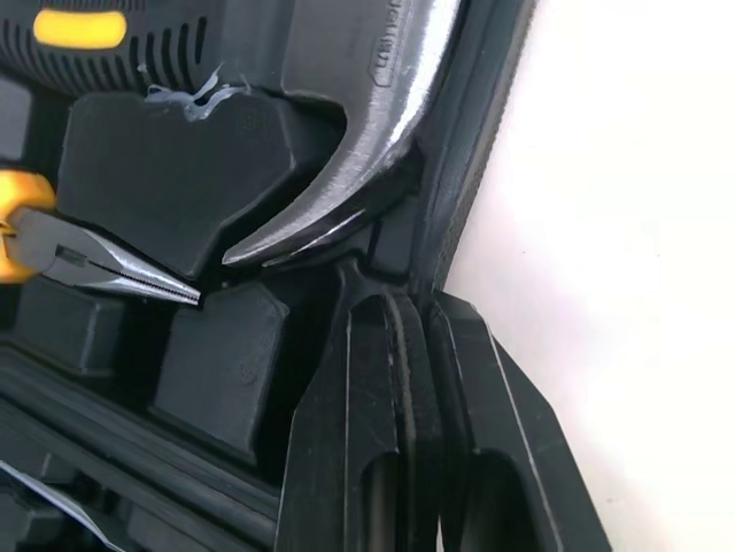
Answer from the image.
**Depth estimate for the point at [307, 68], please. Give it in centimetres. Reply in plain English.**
The z-distance from the camera to the point at [307, 68] is 9.2 centimetres.

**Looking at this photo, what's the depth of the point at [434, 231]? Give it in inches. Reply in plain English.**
The depth of the point at [434, 231] is 3.5 inches.

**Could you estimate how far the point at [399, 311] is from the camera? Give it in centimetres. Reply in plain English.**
In camera coordinates, the point at [399, 311] has a depth of 7.8 centimetres.

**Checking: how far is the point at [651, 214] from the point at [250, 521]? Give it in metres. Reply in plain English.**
The point at [651, 214] and the point at [250, 521] sit about 0.108 metres from each other.

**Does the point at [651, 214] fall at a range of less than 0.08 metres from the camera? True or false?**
false

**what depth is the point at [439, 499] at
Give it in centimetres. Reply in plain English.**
From where the picture was taken, the point at [439, 499] is about 6.0 centimetres away.

